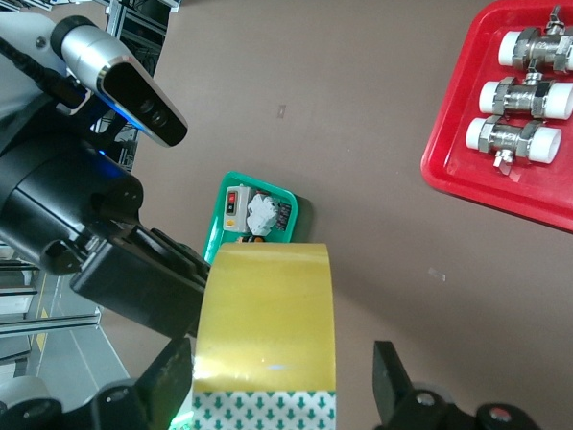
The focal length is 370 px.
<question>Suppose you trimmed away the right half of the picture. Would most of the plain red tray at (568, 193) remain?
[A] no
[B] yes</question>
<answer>A</answer>
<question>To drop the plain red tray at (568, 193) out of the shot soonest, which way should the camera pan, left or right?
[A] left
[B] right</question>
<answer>A</answer>
